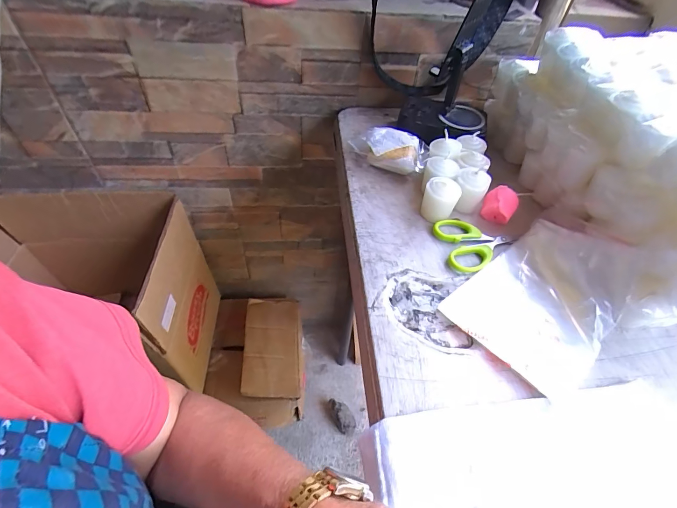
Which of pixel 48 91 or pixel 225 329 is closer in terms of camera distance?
pixel 48 91

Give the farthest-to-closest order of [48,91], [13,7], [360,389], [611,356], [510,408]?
1. [360,389]
2. [48,91]
3. [13,7]
4. [611,356]
5. [510,408]

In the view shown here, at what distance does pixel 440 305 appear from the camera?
13.27 inches

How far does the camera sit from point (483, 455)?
0.827ft

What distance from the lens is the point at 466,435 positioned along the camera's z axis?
25.9cm

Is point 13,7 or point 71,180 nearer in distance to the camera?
point 13,7

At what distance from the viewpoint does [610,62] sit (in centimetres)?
36.3

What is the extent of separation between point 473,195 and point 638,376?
22.0 cm

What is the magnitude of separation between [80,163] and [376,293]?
63.5 cm

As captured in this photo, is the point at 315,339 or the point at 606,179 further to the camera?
the point at 315,339

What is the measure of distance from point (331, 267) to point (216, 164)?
384 mm

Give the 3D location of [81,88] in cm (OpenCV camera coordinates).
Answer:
(-40.0, -25.7, 56.2)

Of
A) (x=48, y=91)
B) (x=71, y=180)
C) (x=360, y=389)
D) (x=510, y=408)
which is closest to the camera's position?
(x=510, y=408)

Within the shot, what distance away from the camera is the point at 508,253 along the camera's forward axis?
1.246 ft

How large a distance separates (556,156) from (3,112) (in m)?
0.804

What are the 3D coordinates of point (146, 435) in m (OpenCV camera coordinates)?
(-0.127, 0.120, 0.237)

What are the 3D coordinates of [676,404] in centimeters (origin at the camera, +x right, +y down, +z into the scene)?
(27.7, 12.3, 28.7)

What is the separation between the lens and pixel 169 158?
0.657 metres

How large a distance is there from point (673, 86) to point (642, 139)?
9.6 cm

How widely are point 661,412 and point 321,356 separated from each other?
88.7cm

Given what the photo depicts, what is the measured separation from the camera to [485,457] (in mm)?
252

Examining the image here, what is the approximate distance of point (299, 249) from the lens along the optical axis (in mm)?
860

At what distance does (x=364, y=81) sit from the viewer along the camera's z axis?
1.832 feet
